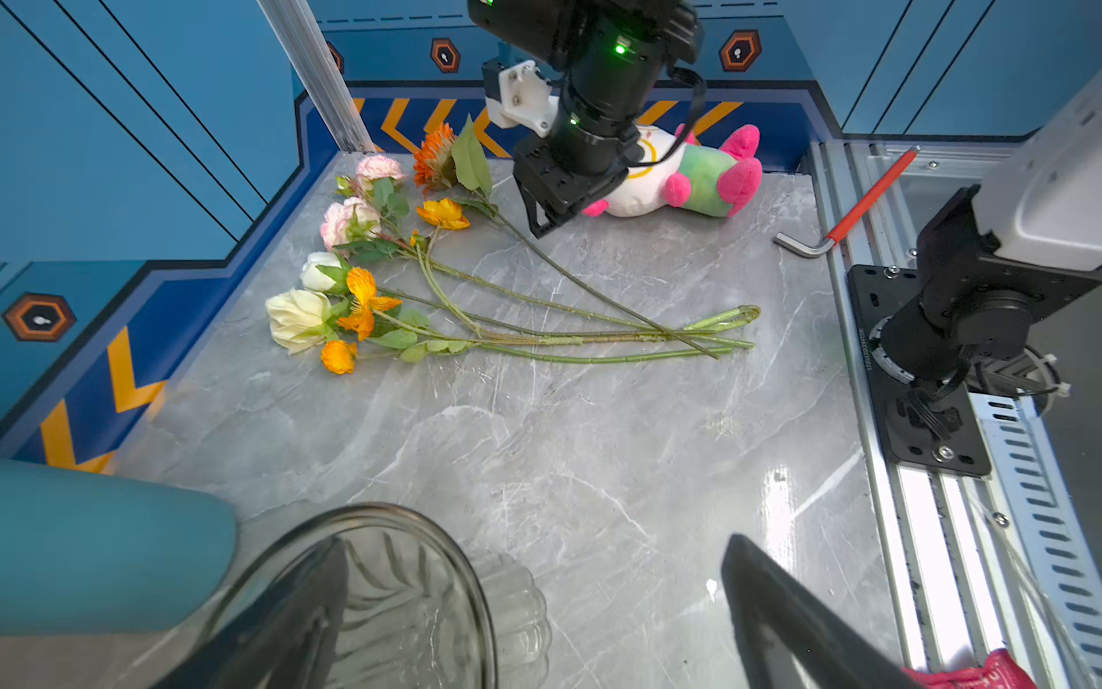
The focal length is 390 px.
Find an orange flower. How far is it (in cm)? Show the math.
Position in the image: (357, 321)
Edges: (340, 325), (376, 286)
Size in the image = √((376 − 340)² + (325 − 286)²) = 53 px
Actual size ≈ 5.1 cm
Depth = focal length × actual size ÷ size in the image = 390 × 5.1 ÷ 53 = 37.5 cm
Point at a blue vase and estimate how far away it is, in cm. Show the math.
Position in the image: (116, 551)
Edges: (118, 477), (118, 632)
Size in the image = 632 − 477 = 155 px
Actual size ≈ 10.6 cm
Depth = focal length × actual size ÷ size in the image = 390 × 10.6 ÷ 155 = 26.7 cm
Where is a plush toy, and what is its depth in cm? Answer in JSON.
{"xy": [709, 180], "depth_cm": 43.1}
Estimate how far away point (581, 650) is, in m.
0.282
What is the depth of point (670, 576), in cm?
29.8
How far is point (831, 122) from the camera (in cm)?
50.6
